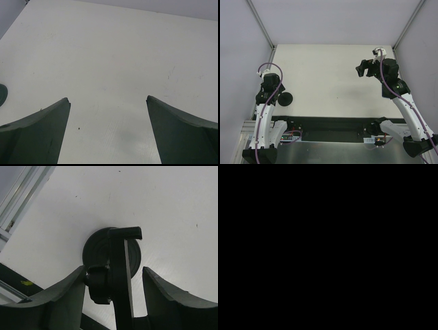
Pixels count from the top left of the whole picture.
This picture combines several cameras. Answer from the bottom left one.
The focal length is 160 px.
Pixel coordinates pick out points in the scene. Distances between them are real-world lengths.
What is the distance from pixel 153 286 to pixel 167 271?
0.23m

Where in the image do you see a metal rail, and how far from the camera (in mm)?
[22,195], 316 mm

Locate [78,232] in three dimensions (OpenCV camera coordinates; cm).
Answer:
(-5.7, -2.9, 31.0)

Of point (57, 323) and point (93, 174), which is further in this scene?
point (93, 174)

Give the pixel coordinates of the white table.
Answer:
(182,211)

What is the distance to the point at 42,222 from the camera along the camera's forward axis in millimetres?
309

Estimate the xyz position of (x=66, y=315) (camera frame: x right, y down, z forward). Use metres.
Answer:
(-0.023, 0.037, 0.088)

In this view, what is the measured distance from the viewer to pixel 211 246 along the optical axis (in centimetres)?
31.4

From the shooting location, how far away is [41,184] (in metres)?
0.31

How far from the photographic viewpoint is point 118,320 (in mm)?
112

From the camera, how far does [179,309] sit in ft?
0.20

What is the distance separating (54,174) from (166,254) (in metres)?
0.26

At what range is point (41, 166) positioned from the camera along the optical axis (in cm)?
31.4

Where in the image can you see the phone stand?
(101, 287)

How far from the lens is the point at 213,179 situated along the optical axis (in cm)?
30.9

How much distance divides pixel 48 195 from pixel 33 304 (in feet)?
0.92

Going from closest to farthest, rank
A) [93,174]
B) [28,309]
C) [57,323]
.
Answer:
[28,309], [57,323], [93,174]

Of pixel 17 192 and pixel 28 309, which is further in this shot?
pixel 17 192

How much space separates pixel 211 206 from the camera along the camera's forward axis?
1.020 ft

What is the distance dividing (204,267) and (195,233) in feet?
0.24
